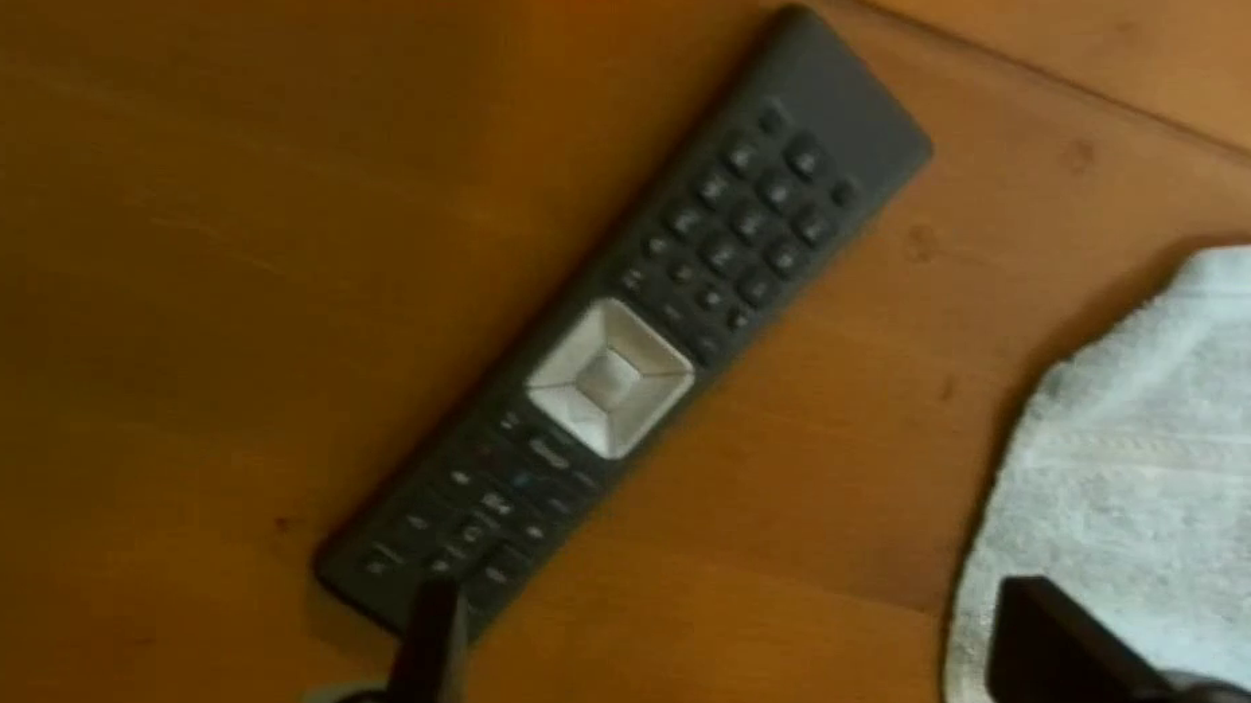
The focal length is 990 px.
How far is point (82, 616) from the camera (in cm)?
28.3
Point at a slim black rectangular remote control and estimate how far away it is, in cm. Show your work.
Position in the image: (809, 148)
Opposite edges: (389, 628), (867, 71)
Size in the image = sqrt((867 - 389)^2 + (628 - 71)^2) = 734 px
Actual size: about 18.7 cm
Depth = focal length * actual size / size in the image = 990 * 18.7 / 734 = 25.2 cm
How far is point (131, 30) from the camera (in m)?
0.228
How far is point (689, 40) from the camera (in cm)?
24.1
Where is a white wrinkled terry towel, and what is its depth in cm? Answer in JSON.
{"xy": [1197, 493], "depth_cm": 30.7}
